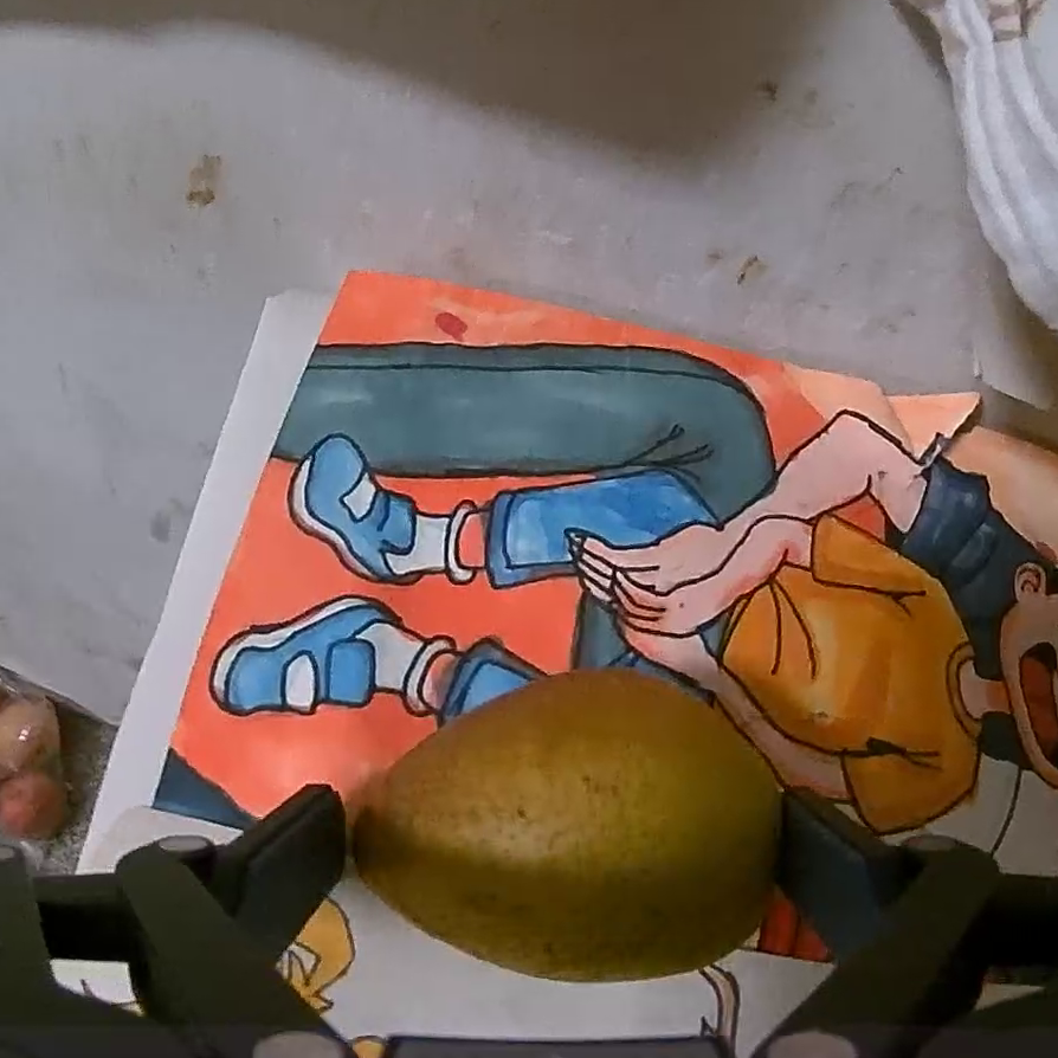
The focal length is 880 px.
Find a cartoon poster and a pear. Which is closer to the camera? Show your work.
Cartoon poster: pixel (501, 478), depth: about 20.3 cm
Pear: pixel (568, 827), depth: about 13.1 cm
Depths: 13.1 < 20.3
Answer: pear
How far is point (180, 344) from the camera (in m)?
0.27
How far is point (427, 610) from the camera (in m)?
0.18
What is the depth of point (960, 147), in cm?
16.2
